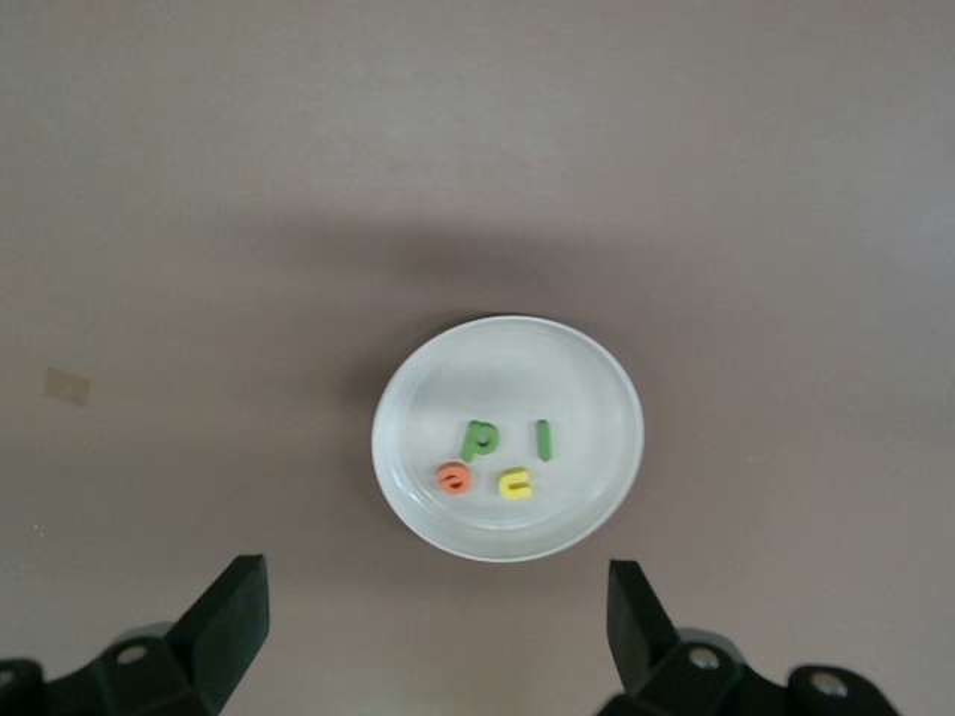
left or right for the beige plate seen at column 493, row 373 right
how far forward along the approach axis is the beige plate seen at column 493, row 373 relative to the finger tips about 270 millimetres
